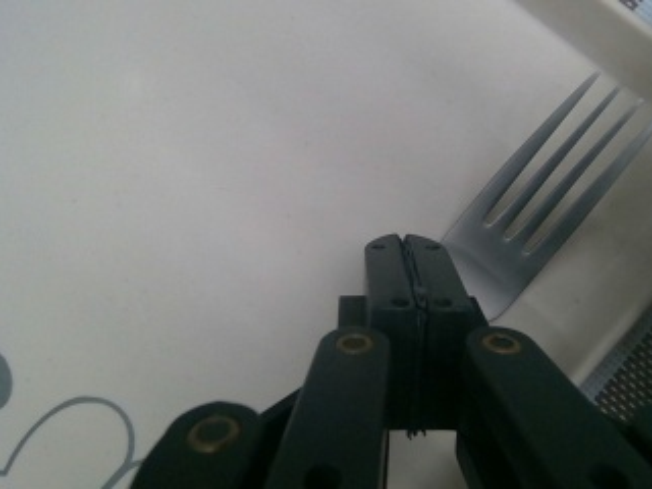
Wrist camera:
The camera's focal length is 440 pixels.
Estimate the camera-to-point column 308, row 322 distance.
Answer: Seen from the camera, point column 308, row 322 lies at a depth of 0.12 metres.
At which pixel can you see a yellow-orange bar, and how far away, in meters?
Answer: I can't find the yellow-orange bar in this picture.
